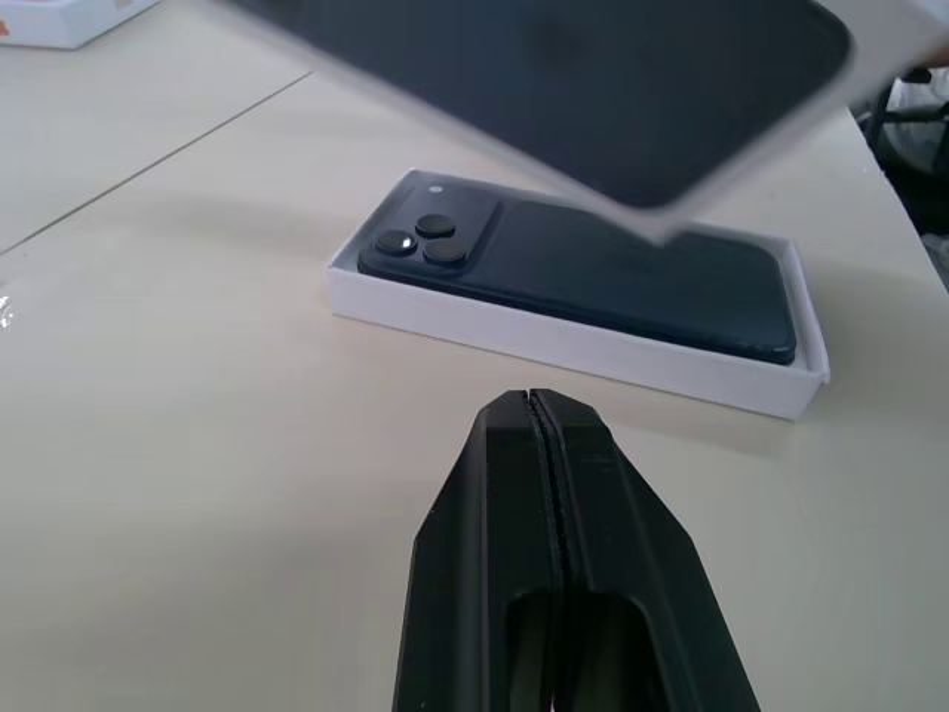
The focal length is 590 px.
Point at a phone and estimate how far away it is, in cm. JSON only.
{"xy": [466, 238], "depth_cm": 20.7}
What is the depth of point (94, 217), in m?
0.250
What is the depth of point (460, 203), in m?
0.225
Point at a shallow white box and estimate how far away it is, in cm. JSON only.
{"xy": [768, 389], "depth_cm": 17.6}
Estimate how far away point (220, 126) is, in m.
0.326
